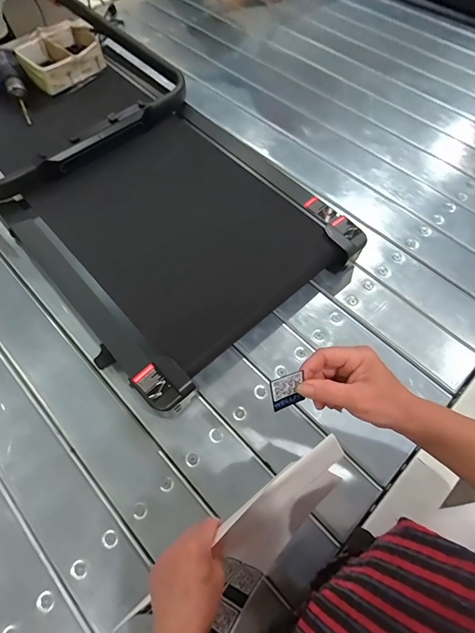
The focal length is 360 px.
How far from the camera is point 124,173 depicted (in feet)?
2.42

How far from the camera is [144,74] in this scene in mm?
950

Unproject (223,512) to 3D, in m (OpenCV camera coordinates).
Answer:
(-0.020, 0.282, 0.517)

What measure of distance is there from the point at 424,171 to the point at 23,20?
154.8 centimetres

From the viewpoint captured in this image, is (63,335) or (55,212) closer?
(63,335)

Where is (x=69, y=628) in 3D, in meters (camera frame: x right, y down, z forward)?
(-0.214, 0.397, 0.456)

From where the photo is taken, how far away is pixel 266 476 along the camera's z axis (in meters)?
0.54

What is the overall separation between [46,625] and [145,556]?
0.14 metres

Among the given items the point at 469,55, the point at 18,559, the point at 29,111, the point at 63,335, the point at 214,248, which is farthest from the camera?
the point at 469,55

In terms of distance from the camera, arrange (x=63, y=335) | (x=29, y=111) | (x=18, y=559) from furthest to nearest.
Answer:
(x=29, y=111) → (x=63, y=335) → (x=18, y=559)

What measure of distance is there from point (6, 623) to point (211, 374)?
41.4 centimetres

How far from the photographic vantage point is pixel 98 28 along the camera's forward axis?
0.98m

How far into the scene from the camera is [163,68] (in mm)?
888

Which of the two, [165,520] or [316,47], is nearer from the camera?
[165,520]

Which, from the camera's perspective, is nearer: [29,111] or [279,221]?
[279,221]

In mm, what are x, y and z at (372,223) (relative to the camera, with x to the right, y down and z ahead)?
(309, -213, 823)

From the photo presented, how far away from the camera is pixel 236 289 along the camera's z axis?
2.443ft

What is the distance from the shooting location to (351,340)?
0.64m

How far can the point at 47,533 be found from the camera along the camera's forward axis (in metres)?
0.51

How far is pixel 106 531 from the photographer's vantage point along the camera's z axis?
50.2 cm

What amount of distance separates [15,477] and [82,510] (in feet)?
0.39

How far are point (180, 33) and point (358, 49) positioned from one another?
62.1cm

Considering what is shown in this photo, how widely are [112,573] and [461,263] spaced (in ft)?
2.67
